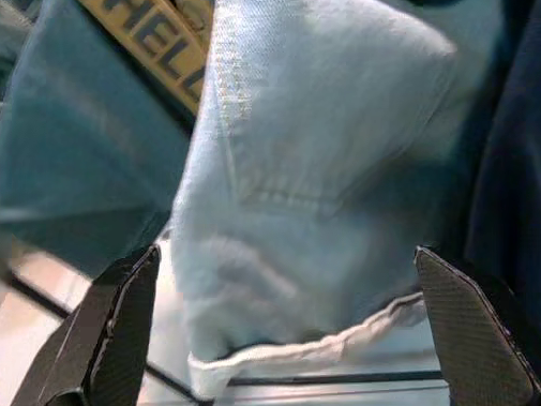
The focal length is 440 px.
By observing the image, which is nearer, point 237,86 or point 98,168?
point 237,86

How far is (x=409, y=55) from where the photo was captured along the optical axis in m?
0.114

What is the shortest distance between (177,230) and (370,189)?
0.067 metres

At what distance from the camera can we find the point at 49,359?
70 millimetres

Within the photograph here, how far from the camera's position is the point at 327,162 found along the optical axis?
0.127 meters

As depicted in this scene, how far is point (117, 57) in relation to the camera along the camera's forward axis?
18.3 cm

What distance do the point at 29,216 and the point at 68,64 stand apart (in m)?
0.078

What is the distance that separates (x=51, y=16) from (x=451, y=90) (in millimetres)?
150

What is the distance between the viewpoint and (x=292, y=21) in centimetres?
11.2

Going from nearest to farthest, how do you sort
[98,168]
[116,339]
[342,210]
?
[116,339] → [342,210] → [98,168]

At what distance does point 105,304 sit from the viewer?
0.266ft

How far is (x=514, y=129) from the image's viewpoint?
0.136 metres

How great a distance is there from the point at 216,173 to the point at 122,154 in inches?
3.91

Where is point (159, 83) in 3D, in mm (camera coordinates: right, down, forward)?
(-50, -54, 192)

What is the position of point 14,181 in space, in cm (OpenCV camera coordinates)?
(-11.8, -1.0, 19.3)

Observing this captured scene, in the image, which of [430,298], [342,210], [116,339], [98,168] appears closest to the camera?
[116,339]

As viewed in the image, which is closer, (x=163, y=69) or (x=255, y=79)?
(x=255, y=79)

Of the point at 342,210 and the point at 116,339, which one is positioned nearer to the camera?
the point at 116,339

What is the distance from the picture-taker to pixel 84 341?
0.074 m

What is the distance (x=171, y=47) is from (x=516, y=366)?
16.3cm

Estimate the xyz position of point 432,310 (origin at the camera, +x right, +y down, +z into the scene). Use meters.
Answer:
(0.039, 0.026, 0.107)

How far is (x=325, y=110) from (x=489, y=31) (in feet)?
0.181

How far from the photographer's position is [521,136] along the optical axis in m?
0.136
